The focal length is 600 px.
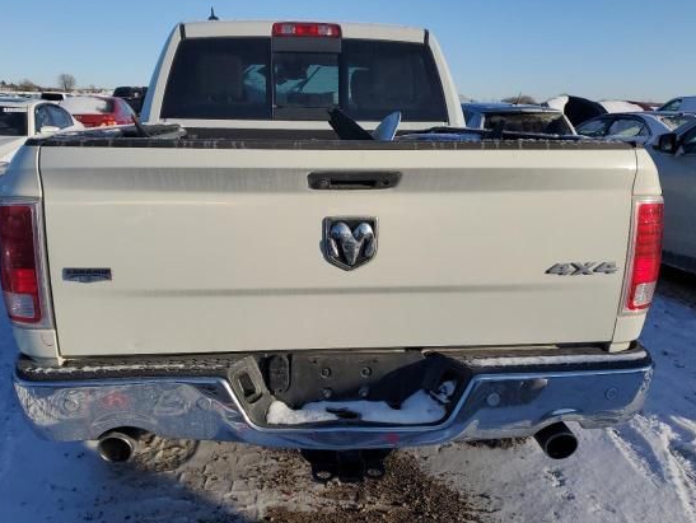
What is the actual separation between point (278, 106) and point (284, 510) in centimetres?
261

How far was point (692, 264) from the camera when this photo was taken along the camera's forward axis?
591cm

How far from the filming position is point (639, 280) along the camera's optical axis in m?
2.44

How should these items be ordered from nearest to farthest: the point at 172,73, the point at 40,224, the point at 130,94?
the point at 40,224, the point at 172,73, the point at 130,94

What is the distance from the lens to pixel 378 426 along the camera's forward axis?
2320 mm

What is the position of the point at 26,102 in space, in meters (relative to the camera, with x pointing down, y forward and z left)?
(-2.77, 10.46, 5.62)

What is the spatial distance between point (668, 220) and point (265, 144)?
550cm

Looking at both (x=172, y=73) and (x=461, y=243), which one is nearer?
(x=461, y=243)

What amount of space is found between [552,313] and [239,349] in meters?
1.25

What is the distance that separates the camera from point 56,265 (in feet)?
7.05

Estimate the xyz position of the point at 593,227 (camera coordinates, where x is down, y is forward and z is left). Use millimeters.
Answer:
(-133, 2359, -953)

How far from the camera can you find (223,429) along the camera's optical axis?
7.43ft

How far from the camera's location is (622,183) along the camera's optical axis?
2352 mm

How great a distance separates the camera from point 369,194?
89.1 inches

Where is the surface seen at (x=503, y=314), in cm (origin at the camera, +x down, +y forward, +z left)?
(21, 242, -62)

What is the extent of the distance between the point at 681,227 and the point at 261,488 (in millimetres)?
5085

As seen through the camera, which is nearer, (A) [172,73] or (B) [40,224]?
(B) [40,224]

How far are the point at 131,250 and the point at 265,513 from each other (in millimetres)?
1432

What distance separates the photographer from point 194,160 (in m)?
2.15

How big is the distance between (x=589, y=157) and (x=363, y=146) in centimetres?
87

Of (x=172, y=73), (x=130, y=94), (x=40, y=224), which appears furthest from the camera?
(x=130, y=94)

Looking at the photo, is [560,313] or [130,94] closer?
[560,313]

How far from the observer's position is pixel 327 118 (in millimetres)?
4113
